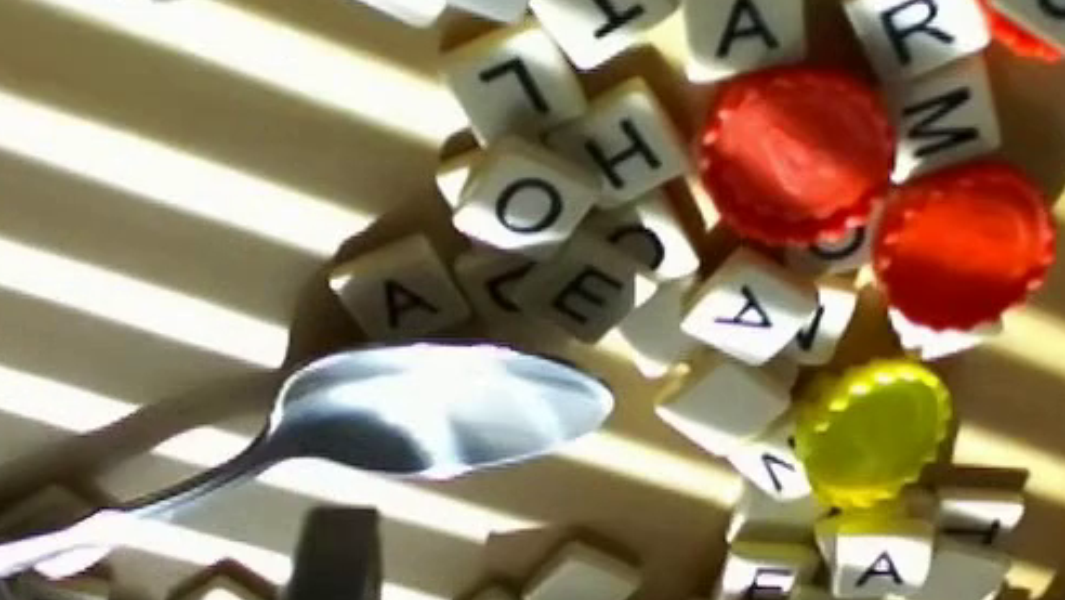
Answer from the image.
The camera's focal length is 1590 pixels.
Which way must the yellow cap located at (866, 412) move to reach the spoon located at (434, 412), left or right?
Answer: Left.
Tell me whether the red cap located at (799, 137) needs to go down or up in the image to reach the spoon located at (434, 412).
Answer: Down.
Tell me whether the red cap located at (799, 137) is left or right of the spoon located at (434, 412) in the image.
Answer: Right.
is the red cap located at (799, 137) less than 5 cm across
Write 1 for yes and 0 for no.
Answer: 1
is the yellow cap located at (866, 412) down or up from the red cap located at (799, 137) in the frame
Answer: Down.
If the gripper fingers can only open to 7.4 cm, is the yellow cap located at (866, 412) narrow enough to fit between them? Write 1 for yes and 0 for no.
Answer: 1
